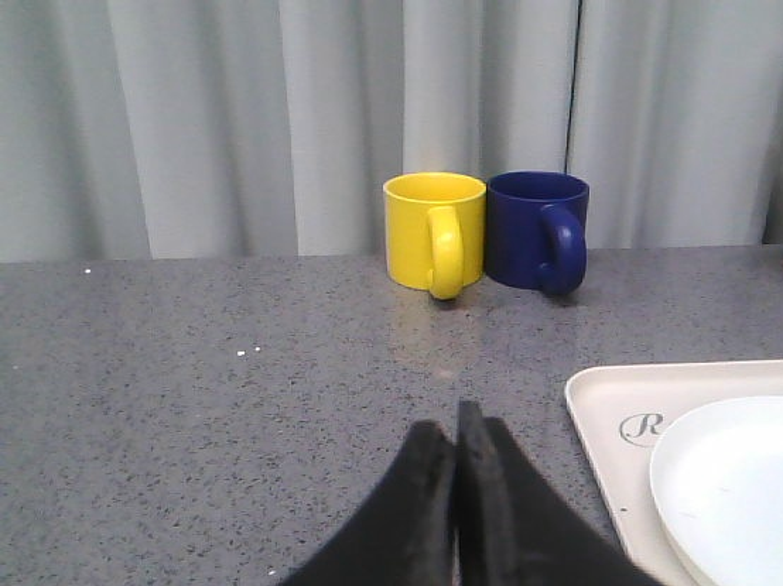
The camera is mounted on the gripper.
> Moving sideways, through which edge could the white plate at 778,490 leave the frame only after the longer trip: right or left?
left
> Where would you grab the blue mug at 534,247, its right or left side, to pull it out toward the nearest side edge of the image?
right
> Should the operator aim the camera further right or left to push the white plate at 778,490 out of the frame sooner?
left
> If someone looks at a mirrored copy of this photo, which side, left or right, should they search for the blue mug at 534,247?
left
